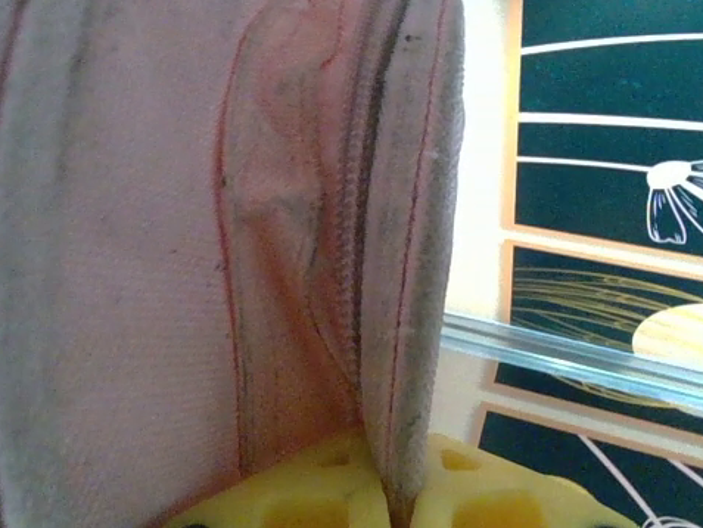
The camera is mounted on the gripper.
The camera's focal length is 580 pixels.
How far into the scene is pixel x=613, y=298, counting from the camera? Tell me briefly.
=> Looks like 27.4 inches.
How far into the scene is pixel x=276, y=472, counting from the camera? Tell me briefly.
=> Looks like 3.1 inches.
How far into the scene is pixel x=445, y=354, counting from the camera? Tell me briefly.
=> Looks like 34.9 inches.
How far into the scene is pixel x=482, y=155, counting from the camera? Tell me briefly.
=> Looks like 22.4 inches.
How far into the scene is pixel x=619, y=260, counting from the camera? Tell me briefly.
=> Looks like 24.8 inches.
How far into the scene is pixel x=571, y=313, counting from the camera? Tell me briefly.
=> Looks like 30.0 inches.
